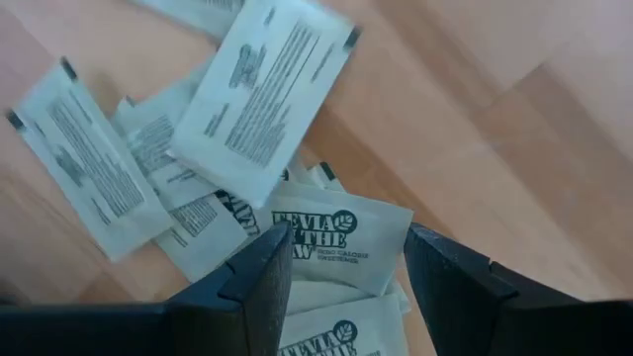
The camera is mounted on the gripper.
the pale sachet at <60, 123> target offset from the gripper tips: left by 4 inches, up by 1 inch and forward by 1 inch
